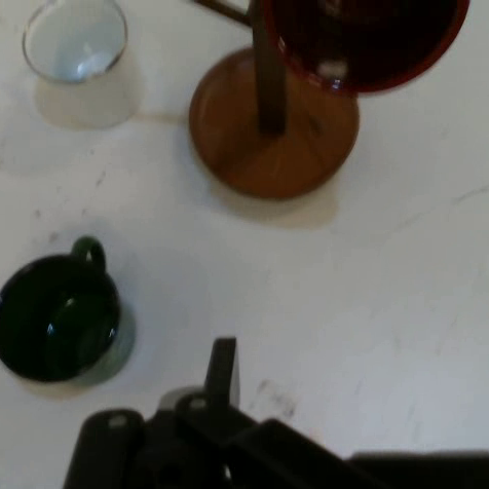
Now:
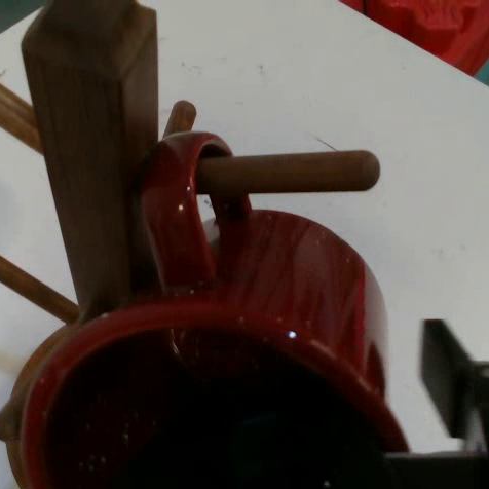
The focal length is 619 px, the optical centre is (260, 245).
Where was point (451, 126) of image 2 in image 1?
out of view
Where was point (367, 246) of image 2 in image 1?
out of view
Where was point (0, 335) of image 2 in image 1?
[162, 102]
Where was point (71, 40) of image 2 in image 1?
out of view
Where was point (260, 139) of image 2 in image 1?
out of view
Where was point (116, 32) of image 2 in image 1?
out of view
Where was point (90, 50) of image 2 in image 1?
out of view
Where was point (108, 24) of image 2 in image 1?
out of view
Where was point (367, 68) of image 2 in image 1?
out of view
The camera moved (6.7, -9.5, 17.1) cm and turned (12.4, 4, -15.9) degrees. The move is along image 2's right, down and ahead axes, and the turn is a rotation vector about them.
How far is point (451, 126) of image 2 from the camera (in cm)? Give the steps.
Same point in image 1: out of view, so can't triangulate
Depth by eye ≈ 57.6 cm
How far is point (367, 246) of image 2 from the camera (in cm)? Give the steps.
Same point in image 1: out of view, so can't triangulate
Depth by eye ≈ 49.5 cm
